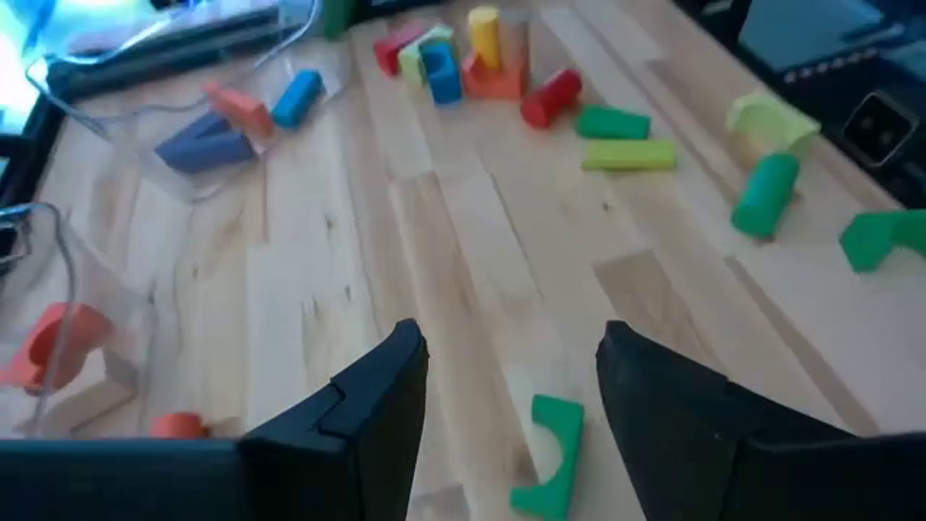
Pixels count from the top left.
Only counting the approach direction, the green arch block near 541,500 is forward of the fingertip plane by 9.9 centimeters.
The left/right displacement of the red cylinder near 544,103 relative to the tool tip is 5.8 centimeters right.
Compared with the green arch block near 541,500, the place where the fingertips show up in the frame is higher.
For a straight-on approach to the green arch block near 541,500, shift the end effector 3.0 centimeters right and 15.2 centimeters down.
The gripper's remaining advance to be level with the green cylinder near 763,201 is 22.8 centimeters.
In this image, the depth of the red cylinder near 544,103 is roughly 42.2 centimeters.
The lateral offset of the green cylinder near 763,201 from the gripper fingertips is 19.8 centimeters right.
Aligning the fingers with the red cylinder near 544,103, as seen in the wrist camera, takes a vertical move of 4.9 centimeters up.
